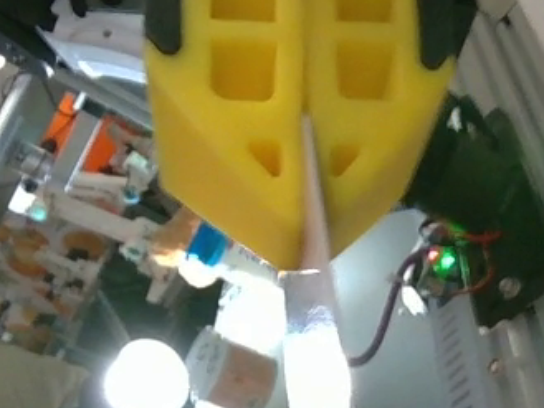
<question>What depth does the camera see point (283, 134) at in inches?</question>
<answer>Approximately 4.0 inches.</answer>
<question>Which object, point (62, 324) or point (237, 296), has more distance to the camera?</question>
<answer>The more distant is point (62, 324).</answer>
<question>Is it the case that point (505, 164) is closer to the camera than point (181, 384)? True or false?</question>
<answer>true</answer>
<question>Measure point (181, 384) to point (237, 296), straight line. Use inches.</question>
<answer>Best guess: 6.6 inches.</answer>
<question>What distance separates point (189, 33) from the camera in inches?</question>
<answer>Its depth is about 4.1 inches.</answer>
